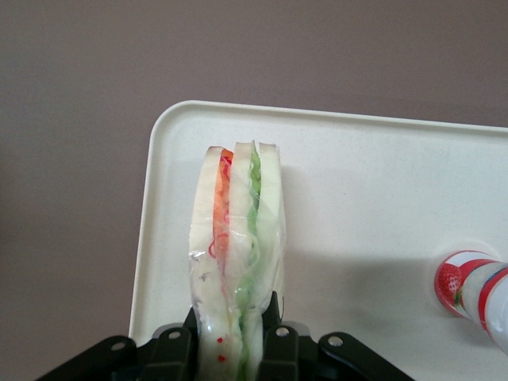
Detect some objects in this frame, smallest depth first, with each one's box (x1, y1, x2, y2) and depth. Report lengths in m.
red and white bottle: [434, 251, 508, 353]; 0.187 m
white tray: [129, 102, 508, 381]; 0.238 m

